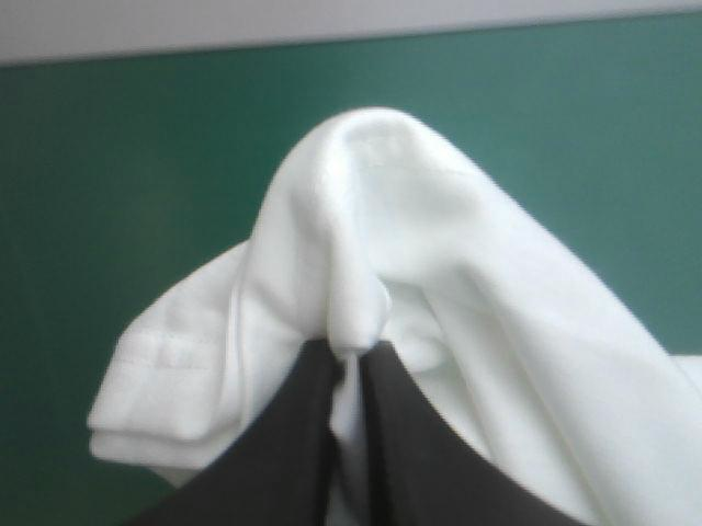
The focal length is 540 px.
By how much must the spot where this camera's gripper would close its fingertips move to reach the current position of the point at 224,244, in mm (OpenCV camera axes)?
(-62, -27, 150)

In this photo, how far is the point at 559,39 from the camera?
309 mm

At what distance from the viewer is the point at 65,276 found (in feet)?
0.874

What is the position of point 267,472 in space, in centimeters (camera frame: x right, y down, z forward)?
(-1.0, 3.0, 6.9)

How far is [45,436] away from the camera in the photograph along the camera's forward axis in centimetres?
24.5

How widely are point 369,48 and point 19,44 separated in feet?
0.685

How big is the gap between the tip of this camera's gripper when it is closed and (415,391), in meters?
0.030

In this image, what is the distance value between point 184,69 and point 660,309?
0.909 ft

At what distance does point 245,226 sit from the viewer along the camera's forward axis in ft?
0.898

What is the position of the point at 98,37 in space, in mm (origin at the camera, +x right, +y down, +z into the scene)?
(-148, -118, 326)

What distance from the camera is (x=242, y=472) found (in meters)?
0.069

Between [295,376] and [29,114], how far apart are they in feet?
0.928

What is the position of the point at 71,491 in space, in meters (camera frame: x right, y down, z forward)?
(-0.119, 0.111, 0.237)

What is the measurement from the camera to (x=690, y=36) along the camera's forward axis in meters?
0.304

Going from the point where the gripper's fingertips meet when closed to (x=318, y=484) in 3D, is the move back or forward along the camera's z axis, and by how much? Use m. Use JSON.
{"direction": "back", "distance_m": 0.044}

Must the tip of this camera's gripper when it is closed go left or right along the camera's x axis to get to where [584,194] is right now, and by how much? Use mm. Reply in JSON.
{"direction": "right", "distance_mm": 116}

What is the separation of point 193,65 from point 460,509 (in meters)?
0.303

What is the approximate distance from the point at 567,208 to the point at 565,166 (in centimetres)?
2.4

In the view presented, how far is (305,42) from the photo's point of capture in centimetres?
32.2

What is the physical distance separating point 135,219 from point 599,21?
0.279 meters

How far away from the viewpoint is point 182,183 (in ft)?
0.926

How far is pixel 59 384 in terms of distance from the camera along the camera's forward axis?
0.252 meters
